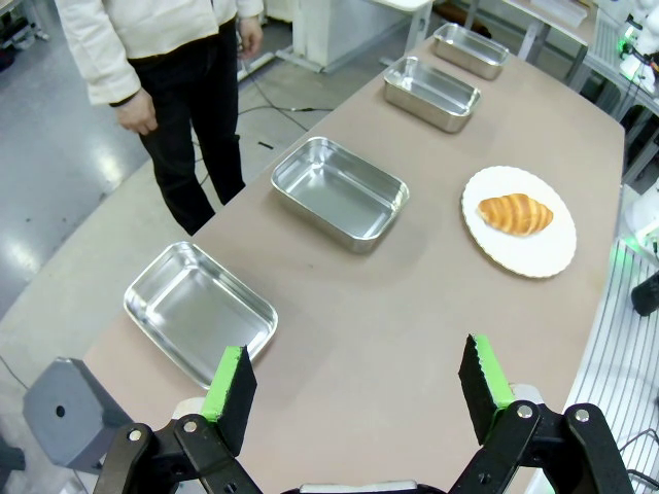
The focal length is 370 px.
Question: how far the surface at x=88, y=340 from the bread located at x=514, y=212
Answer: Straight line: 159.3 centimetres.

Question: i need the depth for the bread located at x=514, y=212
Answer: 54.8 centimetres or so.

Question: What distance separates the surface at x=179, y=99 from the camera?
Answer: It's 85.2 centimetres away.

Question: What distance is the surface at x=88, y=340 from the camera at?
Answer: Roughly 132.5 centimetres from the viewpoint.

